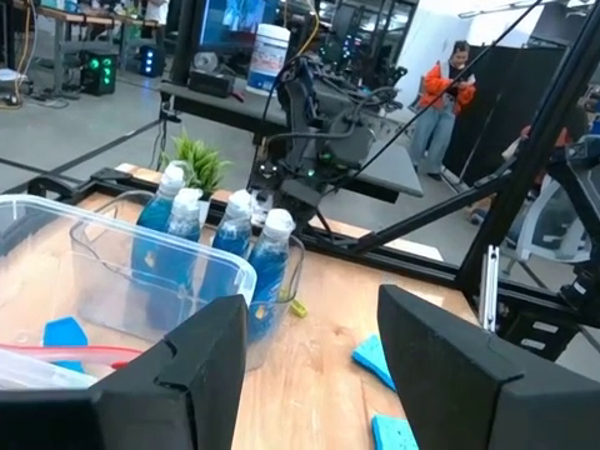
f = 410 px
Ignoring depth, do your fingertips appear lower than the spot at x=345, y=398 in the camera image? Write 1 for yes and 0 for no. 0.
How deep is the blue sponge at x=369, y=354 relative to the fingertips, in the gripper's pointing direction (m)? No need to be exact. Still 0.33 m.
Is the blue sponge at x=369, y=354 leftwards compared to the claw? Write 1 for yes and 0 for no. 0
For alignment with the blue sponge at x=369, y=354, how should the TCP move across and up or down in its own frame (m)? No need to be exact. You'd move 0.11 m to the right and 0.27 m down.
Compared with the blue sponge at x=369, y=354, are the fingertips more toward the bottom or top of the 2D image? The fingertips are nearer the top of the 2D image than the blue sponge at x=369, y=354.
